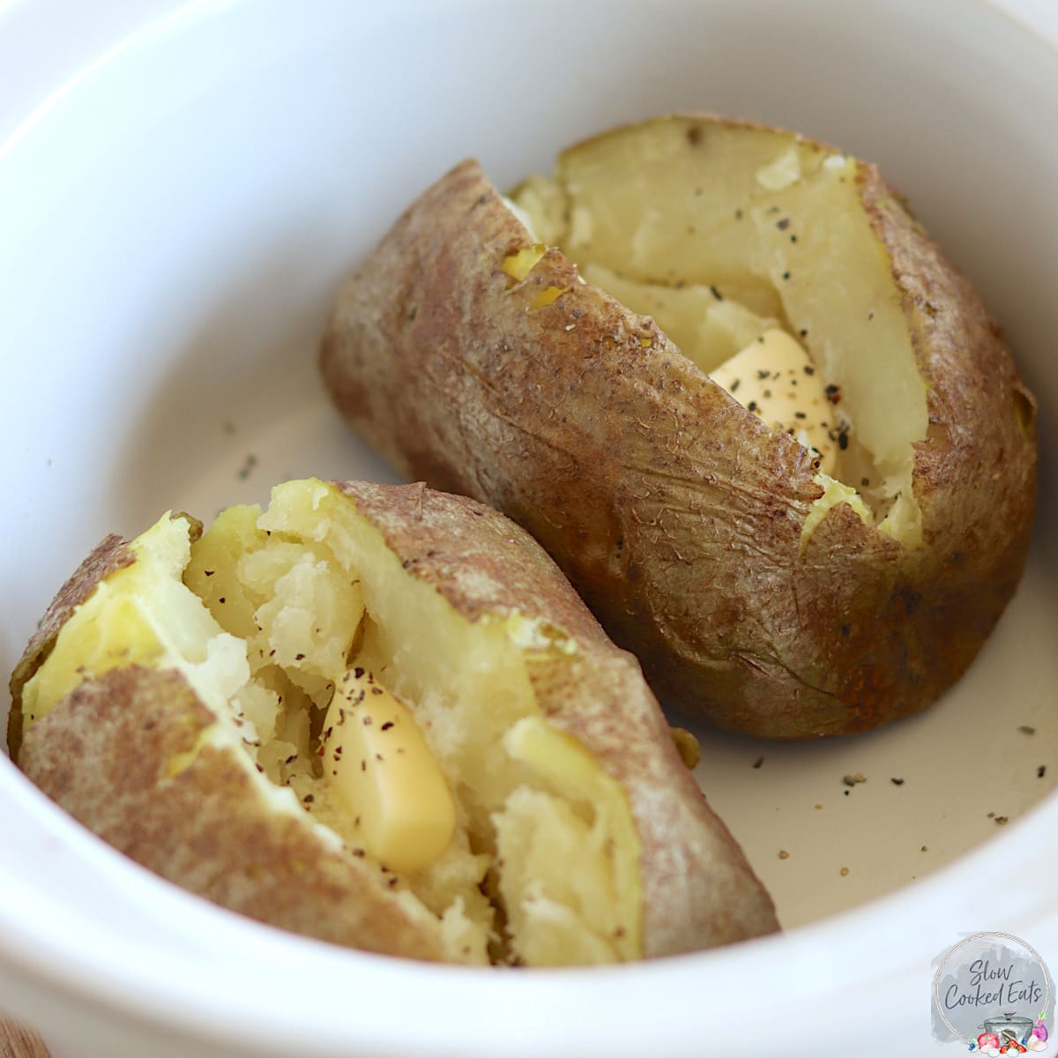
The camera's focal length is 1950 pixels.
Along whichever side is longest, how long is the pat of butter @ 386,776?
2.5 cm.
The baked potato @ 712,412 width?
7.6 cm.
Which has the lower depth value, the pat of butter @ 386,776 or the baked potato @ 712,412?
The pat of butter.
